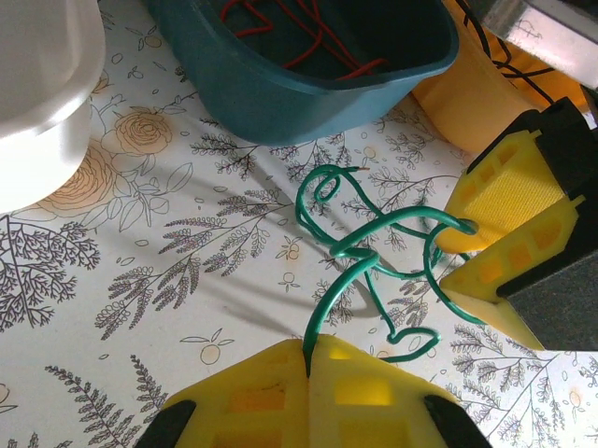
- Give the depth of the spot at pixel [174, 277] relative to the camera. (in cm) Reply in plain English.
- The distance between the lens and the spot at pixel [174, 277] is 16.3 cm.
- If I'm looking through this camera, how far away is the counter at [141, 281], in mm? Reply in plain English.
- Along the camera's viewing axis, the counter at [141, 281] is 156 mm out.
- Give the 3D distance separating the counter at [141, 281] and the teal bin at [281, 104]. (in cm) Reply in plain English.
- The vector from the counter at [141, 281] to the teal bin at [281, 104] has a length of 9.9 cm.
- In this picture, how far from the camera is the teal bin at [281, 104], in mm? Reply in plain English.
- The z-distance from the camera to the teal bin at [281, 104] is 163 mm.
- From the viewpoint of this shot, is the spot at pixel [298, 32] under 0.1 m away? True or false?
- false
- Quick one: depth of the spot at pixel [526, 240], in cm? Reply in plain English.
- The depth of the spot at pixel [526, 240] is 12.2 cm.
